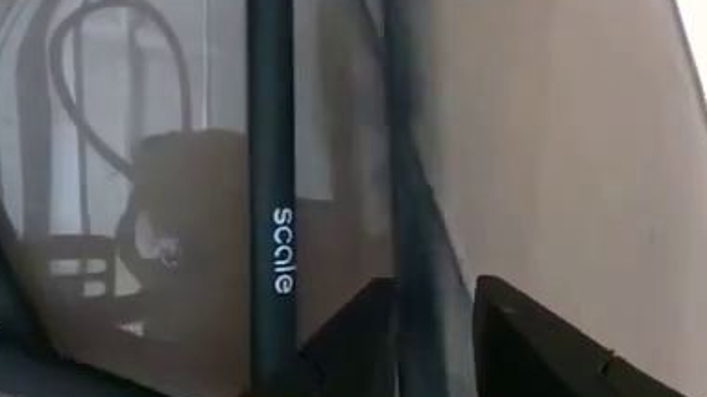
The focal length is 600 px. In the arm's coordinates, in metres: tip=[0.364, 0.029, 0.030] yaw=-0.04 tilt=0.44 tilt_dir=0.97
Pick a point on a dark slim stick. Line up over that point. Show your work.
Dark slim stick: pixel (412, 255)
Going straight down, the gripper lands at: (380, 280)
Gap right in the image ≈ 0.008 m
Gap up in the image ≈ 0.006 m
Image right, in the arm's axes = (cos(yaw), sin(yaw)) = (cos(-0.04), sin(-0.04)) = (0.999, -0.040)
Image up, in the arm's axes = (-sin(yaw), cos(yaw)) = (0.040, 0.999)
Move = gap right · image right + gap up · image up = 0.008 · (0.999, -0.040) + 0.006 · (0.040, 0.999) = (0.008, 0.006) m
New position = tip + move = (0.364, 0.029) + (0.008, 0.006) = (0.372, 0.035) m
Distance to move = √(0.008² + 0.006²) = 0.010 m
Lined up already (within 0.02 m)? 0.010 < 0.02, so yes
